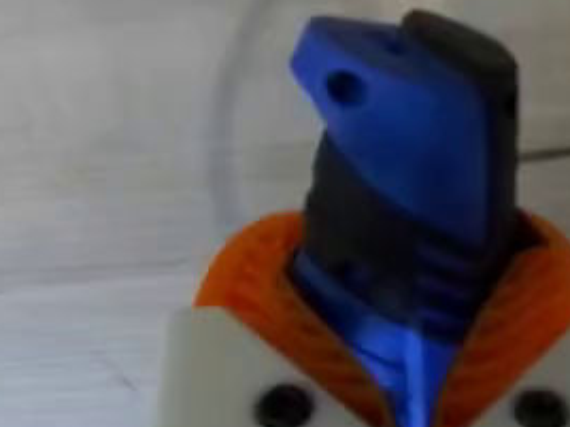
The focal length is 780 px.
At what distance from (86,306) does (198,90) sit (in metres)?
0.100

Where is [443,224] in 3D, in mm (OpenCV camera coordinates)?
(34, 2, 163)

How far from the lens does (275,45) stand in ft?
0.895

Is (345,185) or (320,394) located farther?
(345,185)

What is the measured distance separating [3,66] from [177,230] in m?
0.083

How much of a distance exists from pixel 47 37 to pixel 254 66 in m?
0.072

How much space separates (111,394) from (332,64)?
0.210 meters

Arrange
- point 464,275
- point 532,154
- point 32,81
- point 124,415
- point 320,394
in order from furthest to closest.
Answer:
point 124,415, point 32,81, point 532,154, point 464,275, point 320,394

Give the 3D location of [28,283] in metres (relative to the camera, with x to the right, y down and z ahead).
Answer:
(-0.097, 0.027, 0.320)

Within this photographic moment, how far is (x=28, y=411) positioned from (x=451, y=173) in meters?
0.242

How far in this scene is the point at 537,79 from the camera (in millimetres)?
259

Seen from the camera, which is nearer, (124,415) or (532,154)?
(532,154)

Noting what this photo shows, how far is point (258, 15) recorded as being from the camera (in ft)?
0.886

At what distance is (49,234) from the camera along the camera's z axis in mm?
312

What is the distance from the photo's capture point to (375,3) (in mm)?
260

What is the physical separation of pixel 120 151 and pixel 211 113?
38 millimetres

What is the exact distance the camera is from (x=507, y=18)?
0.833ft

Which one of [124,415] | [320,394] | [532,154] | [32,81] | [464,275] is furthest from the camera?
[124,415]

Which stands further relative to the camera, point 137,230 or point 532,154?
point 137,230

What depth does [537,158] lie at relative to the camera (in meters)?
0.268

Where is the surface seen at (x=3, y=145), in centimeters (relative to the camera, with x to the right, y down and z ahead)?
(-10.1, -2.5, 30.4)

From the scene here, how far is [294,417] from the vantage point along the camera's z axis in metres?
0.136

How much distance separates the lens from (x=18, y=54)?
0.956ft
